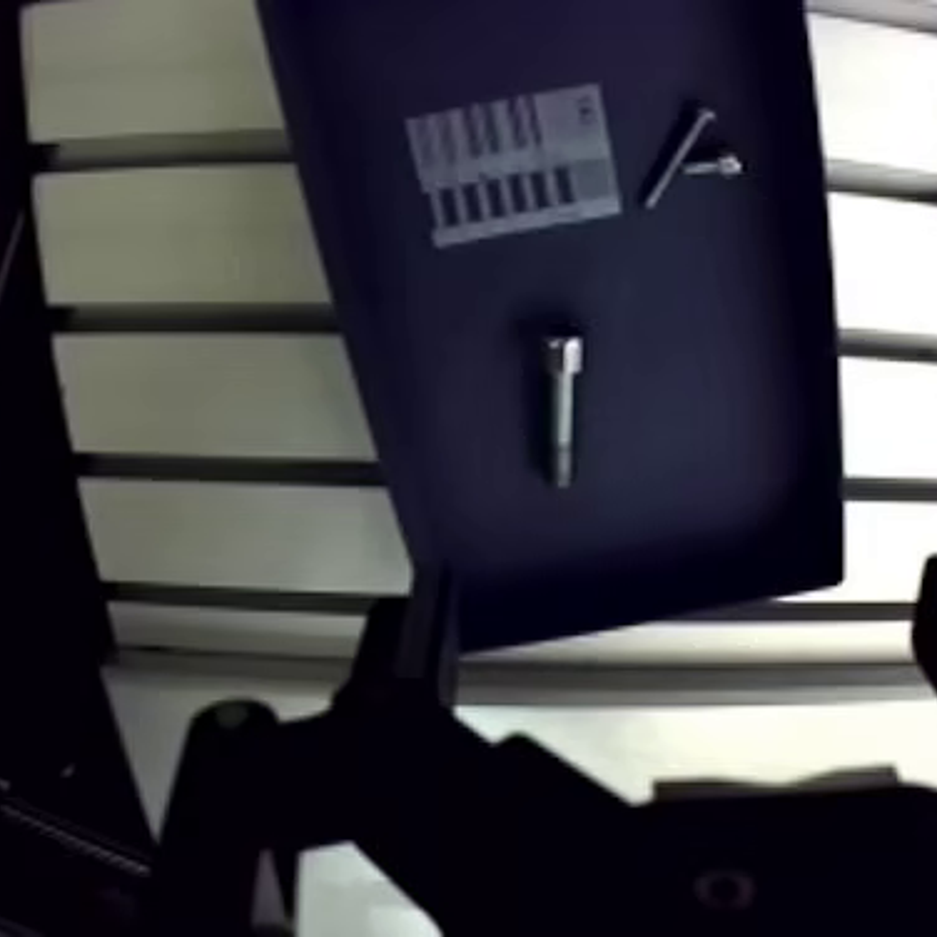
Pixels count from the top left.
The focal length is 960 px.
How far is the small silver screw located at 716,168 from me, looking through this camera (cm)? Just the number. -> 23.5
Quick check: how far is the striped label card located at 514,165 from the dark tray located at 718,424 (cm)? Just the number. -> 9.7
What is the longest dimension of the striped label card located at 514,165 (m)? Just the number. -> 0.051
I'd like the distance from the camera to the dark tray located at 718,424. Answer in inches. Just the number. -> 11.0
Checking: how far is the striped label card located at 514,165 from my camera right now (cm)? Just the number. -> 24.0
